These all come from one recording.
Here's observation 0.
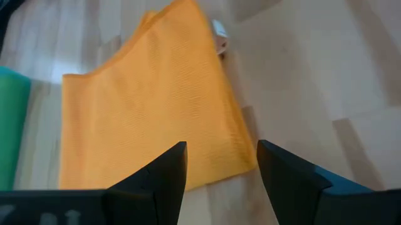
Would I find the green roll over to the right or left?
left
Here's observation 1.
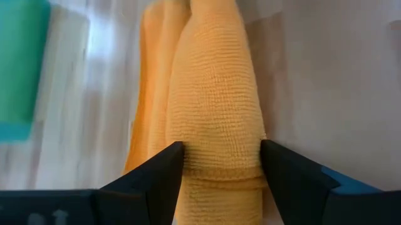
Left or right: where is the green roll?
left
